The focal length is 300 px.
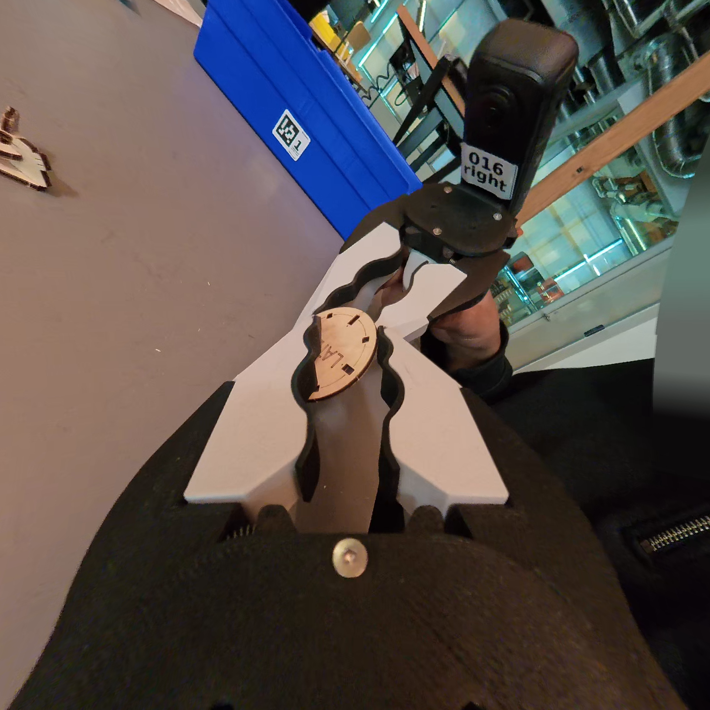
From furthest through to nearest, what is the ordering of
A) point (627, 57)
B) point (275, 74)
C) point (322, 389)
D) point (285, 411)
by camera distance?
1. point (627, 57)
2. point (275, 74)
3. point (322, 389)
4. point (285, 411)

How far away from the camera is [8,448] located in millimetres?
88

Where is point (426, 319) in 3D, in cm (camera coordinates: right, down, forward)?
(4.0, -2.0, 16.9)

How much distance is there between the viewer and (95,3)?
24.4 centimetres

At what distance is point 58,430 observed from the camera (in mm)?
98

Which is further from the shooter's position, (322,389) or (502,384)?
(502,384)

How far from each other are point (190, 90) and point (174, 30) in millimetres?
120

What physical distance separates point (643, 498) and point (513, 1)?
6.39 m

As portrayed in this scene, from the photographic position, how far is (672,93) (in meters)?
1.88

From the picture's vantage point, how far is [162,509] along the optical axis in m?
0.06

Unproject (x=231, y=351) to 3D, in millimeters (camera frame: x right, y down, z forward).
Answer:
(-69, -2, 167)

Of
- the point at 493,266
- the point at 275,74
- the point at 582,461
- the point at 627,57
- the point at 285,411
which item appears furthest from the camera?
the point at 627,57

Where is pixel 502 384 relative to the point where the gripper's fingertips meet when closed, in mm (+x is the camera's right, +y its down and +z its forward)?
(159, 46, 170)

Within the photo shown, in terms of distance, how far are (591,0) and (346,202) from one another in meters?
5.34

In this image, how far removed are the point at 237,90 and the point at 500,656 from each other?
0.47 metres

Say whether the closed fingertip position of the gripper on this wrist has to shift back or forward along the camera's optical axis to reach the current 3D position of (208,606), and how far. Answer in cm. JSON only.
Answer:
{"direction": "back", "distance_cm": 10.8}

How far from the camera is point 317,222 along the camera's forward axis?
1.165 ft

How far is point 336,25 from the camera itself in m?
3.27

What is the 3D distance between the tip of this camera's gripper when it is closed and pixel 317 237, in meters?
0.22

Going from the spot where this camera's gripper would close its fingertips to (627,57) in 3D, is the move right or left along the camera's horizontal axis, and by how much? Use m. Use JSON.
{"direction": "right", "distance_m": 2.725}

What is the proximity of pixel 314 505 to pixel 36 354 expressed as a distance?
0.13m

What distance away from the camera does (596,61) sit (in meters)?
3.45

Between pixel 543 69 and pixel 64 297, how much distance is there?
0.712ft

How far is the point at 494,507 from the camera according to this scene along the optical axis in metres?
0.06

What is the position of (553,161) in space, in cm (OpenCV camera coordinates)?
(297.8, -290.6, 448.0)

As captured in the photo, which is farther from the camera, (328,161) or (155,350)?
(328,161)

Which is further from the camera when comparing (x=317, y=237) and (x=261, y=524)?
(x=317, y=237)
